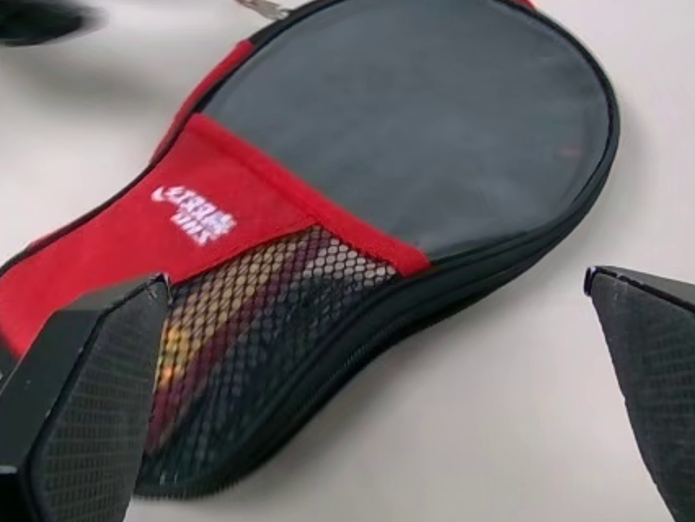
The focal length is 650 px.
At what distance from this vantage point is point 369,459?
8.10 inches

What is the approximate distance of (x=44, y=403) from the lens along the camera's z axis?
6.4 centimetres

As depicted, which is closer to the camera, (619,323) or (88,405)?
(88,405)

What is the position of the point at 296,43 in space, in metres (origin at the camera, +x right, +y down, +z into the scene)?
(-0.023, -0.097, 0.282)

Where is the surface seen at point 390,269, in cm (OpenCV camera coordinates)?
(1.4, 0.3, 21.1)

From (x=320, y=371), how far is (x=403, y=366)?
0.038 m

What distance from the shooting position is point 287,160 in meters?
0.245

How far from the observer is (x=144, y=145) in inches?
11.02

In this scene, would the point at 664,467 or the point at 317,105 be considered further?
the point at 317,105

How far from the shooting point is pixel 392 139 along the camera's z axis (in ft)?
0.827

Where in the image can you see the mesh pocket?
[270, 338]

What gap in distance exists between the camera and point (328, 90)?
0.876ft

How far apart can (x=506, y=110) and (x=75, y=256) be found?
17.5cm

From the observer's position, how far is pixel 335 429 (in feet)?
0.694

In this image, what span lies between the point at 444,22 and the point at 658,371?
23.8 cm

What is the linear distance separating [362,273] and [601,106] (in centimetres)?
12.8

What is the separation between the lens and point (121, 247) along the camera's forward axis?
0.222m

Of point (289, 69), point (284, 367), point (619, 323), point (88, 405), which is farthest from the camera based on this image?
point (289, 69)
